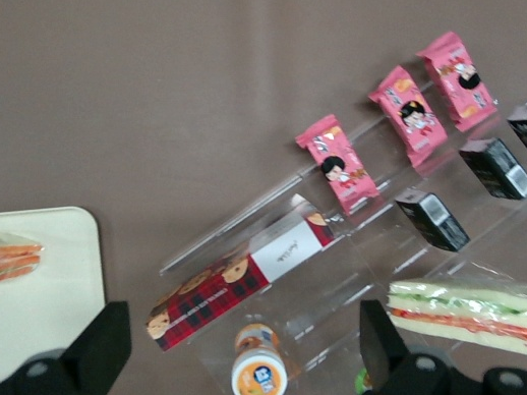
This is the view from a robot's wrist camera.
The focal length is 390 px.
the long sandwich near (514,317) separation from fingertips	29.1 centimeters
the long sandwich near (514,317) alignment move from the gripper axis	21.6 centimeters to the right, then 9.6 centimeters down
